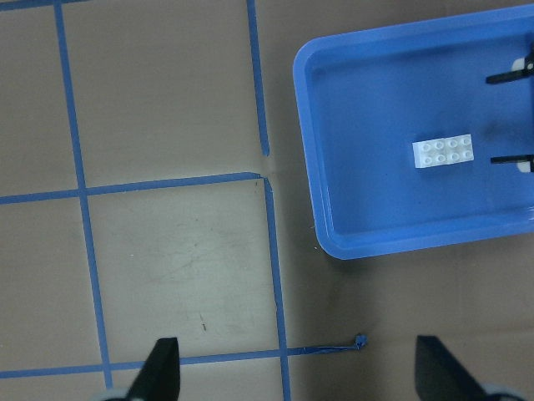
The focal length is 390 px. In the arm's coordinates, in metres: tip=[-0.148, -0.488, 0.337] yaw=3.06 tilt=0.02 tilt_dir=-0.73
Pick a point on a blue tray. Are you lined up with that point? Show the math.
Blue tray: at (382, 89)
Where the gripper would land: (283, 221)
Gap right in the picture: about 0.126 m
Gap up in the picture: about 0.167 m
Picture right, in the arm's axes = (cos(yaw), sin(yaw)) = (cos(3.06), sin(3.06)) = (-0.997, 0.082)
Picture up, in the arm's axes = (-sin(yaw), cos(yaw)) = (-0.082, -0.997)
Move = gap right * picture right + gap up * picture up = 0.126 * (-0.997, 0.082) + 0.167 * (-0.082, -0.997) = (-0.139, -0.156) m
New position = tip + move = (-0.148, -0.488) + (-0.139, -0.156) = (-0.287, -0.644) m
Distance to move = sqrt((-0.139)^2 + (-0.156)^2) = 0.209 m
Lined up (within 0.02 m)? 0.209 >= 0.02, so no
